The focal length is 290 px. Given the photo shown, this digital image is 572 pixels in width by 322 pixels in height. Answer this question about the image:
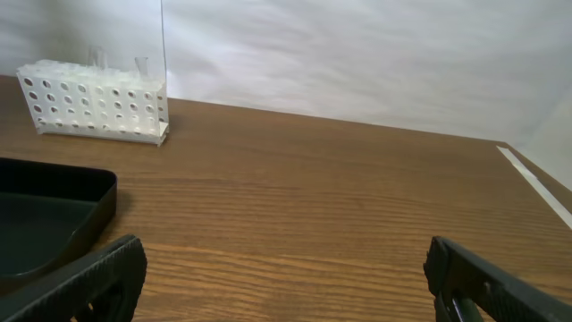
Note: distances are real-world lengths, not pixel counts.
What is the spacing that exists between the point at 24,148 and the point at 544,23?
2.928 ft

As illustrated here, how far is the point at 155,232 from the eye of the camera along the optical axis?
1.012 ft

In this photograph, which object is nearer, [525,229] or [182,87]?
[525,229]

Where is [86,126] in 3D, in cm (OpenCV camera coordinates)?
(-29.8, -5.5, 43.0)

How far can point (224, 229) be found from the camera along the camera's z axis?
327mm

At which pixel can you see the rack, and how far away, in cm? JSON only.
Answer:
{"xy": [95, 104], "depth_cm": 41.3}

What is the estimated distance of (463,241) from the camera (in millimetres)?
375

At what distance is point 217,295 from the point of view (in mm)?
260

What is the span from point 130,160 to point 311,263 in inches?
11.29

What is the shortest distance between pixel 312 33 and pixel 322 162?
25.3cm

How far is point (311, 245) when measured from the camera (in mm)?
327

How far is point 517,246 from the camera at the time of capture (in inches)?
15.03

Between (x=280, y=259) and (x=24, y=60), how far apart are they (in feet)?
2.09

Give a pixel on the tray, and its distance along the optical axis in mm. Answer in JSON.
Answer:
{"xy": [49, 215], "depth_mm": 304}

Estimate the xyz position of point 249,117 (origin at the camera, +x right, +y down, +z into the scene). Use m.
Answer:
(-0.073, -0.092, 0.581)

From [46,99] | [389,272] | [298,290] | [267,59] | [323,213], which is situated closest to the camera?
[298,290]

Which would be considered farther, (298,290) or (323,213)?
(323,213)

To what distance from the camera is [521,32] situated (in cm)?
55.6

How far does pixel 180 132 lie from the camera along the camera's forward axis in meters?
0.49
